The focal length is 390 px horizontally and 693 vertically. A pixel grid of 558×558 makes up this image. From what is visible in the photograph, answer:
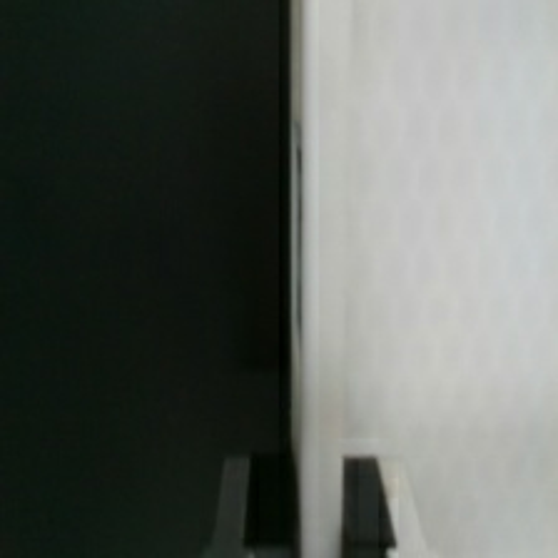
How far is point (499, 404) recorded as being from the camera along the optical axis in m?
0.109

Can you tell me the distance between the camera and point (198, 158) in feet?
0.343

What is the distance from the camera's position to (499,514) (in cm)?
11.6

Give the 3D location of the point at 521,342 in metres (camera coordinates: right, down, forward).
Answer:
(0.064, 0.010, 0.106)

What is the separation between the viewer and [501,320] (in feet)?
0.349

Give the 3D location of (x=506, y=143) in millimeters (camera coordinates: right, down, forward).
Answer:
(59, -19, 104)

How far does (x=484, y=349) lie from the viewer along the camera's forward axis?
0.355 ft

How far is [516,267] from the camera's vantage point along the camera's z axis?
0.343 feet

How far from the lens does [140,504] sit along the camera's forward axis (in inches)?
4.59

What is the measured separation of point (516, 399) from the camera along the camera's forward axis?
0.355 ft

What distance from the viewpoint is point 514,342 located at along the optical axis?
106 mm
